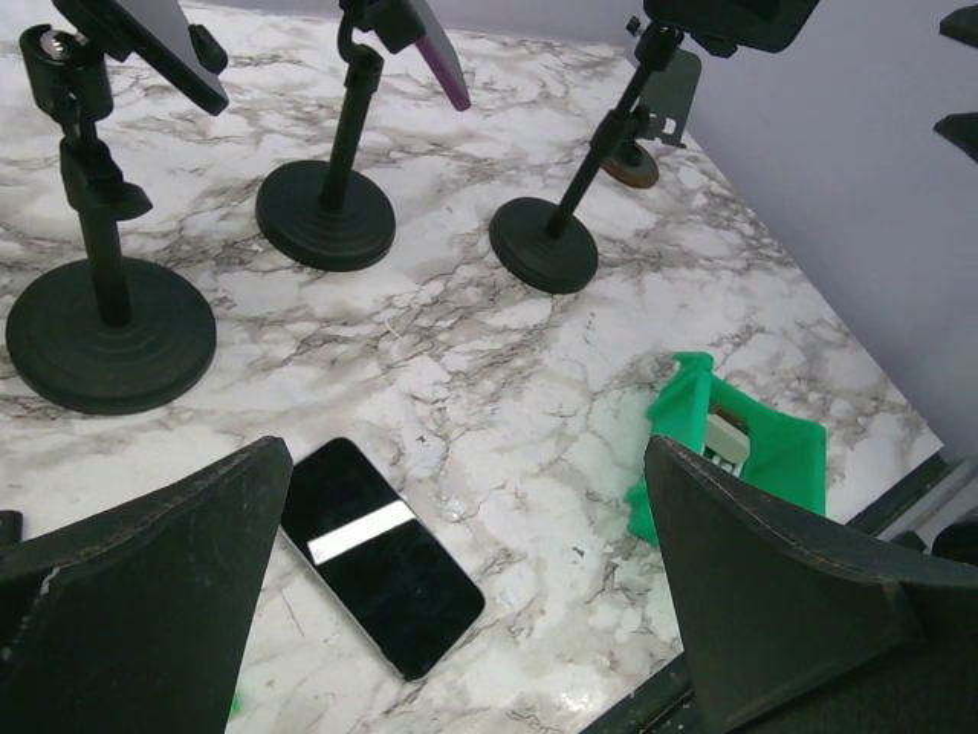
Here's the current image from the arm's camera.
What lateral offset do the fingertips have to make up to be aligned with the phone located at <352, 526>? Left 8.0cm.
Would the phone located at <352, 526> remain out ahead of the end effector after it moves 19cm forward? No.
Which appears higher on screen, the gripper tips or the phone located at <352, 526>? The gripper tips.
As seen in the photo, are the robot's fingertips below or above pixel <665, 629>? Above.
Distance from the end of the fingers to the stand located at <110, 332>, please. 31.1cm.
